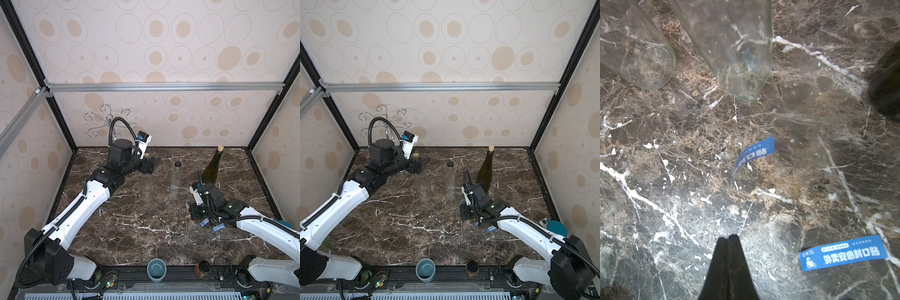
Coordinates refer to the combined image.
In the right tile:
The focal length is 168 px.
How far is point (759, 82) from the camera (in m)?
0.209
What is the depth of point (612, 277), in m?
0.236
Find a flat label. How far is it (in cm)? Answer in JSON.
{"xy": [843, 253], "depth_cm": 17.0}
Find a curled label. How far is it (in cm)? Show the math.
Position in the image: (753, 153)
Opposite edges: (734, 166), (774, 141)
Apparent span = sqrt((774 - 734)**2 + (166 - 141)**2) = 47 px
True span ~ 5.5 cm
Distance from the camera = focal length * true span / apparent span = 168 * 5.5 / 47 = 19.7 cm
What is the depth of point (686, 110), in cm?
23.1
